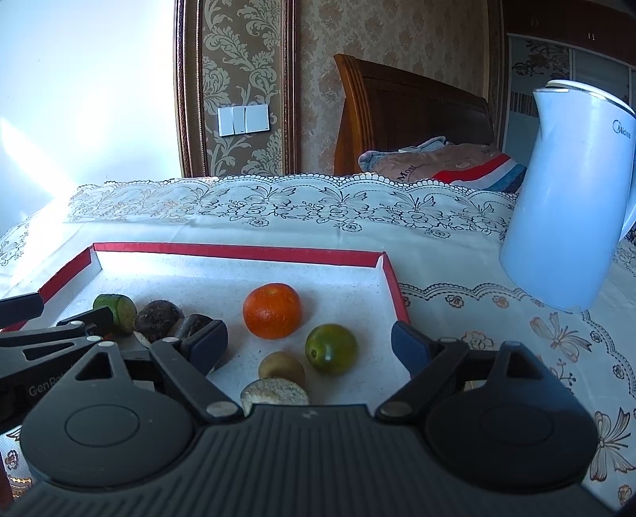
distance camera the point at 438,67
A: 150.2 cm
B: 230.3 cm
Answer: A
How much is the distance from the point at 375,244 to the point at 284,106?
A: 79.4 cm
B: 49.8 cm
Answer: A
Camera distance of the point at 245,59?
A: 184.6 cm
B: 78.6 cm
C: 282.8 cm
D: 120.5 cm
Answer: B
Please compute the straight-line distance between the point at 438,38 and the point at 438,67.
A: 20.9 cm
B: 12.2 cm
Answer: A
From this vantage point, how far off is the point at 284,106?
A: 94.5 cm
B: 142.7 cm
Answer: A
